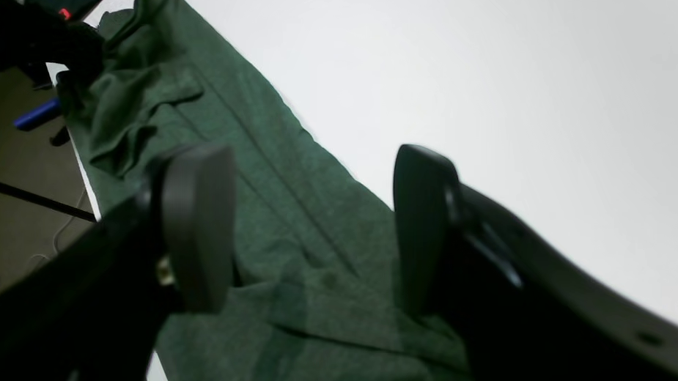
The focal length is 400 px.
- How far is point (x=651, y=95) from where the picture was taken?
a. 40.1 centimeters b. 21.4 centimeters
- b
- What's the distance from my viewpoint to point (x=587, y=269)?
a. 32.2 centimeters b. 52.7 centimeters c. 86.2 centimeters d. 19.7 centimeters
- d
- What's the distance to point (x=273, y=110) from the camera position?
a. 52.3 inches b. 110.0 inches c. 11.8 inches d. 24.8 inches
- c
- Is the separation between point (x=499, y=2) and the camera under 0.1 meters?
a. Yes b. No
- b
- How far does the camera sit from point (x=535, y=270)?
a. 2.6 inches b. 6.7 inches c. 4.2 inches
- a
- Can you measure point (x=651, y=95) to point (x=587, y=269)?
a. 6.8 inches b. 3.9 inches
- b
